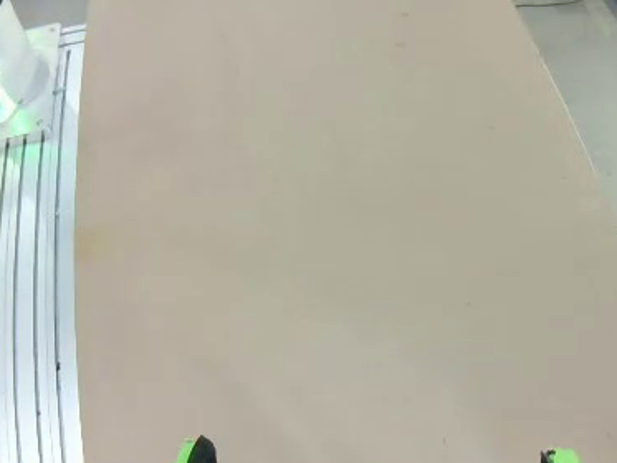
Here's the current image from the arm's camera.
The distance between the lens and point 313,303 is 57.4cm.
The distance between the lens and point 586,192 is 63.6cm.
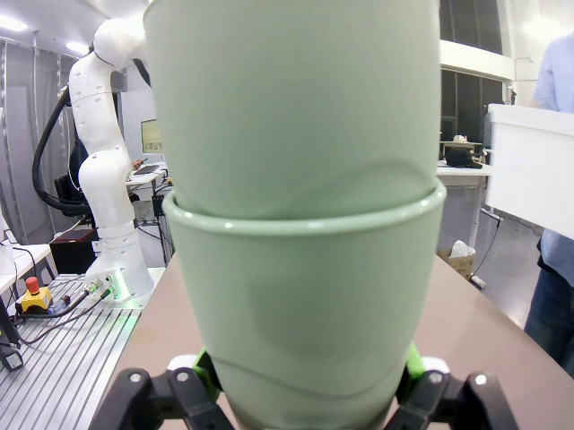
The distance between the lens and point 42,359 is 52.8cm.
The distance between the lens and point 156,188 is 253.9cm.
